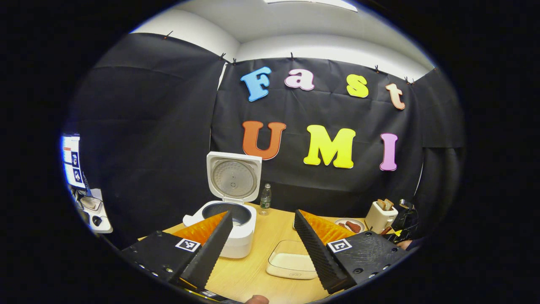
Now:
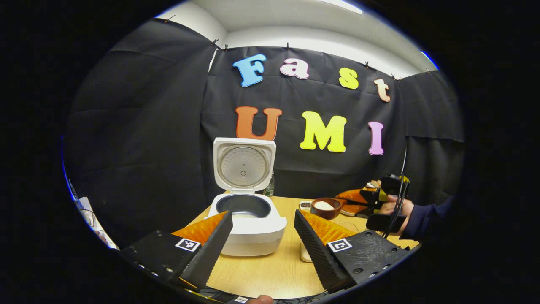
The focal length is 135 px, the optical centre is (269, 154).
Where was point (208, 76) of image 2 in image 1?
[218, 91]
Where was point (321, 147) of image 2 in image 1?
[326, 163]
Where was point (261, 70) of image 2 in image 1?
[267, 83]
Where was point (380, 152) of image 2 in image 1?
[393, 167]
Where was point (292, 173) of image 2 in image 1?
[295, 188]
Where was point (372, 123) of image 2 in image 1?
[384, 135]
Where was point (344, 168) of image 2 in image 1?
[351, 185]
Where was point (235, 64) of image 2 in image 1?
[243, 78]
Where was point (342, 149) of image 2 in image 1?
[350, 165]
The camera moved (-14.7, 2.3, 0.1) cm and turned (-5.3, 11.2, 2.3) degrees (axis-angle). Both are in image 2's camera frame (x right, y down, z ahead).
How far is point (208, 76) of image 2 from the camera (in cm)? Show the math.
Match in image 1: (218, 91)
Lens distortion: too large to triangulate
Depth ≈ 77.9 cm
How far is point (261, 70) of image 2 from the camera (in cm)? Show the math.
Match in image 1: (267, 83)
Lens distortion: too large to triangulate
Depth ≈ 79.2 cm
